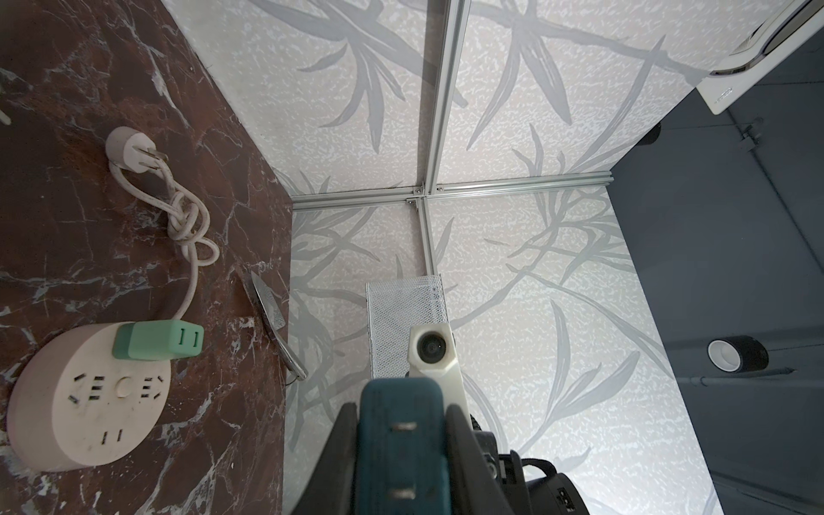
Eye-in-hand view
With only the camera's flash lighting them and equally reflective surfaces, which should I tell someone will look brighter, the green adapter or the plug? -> the plug
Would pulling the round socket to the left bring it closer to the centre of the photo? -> no
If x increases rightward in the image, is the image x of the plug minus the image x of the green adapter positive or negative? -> positive
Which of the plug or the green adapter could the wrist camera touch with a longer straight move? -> the green adapter
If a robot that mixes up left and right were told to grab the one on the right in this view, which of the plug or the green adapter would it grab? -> the green adapter
